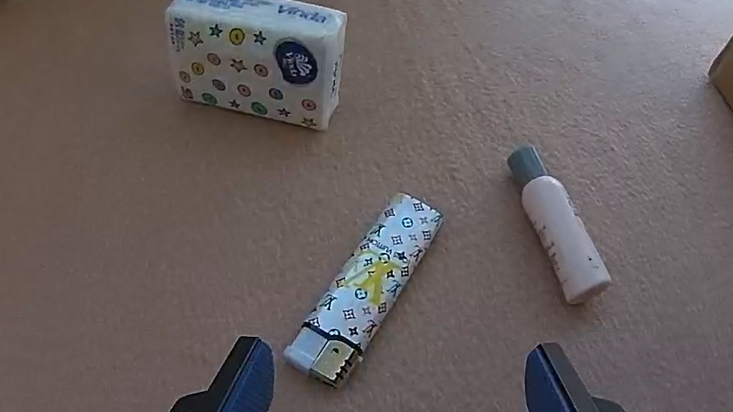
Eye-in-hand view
**Question:** Tell me how wide the lighter @ <333, 342> is. Give it in mm. No need to be exact.
**Answer:** 22 mm

**Question:** distance between the small bottle @ <567, 242> and the lighter @ <333, 342>, in mm? No need to be exact.
**Answer:** 99 mm

**Question:** Who is nearer to the camera, the lighter @ <333, 342> or the small bottle @ <567, 242>?
**Answer:** The lighter

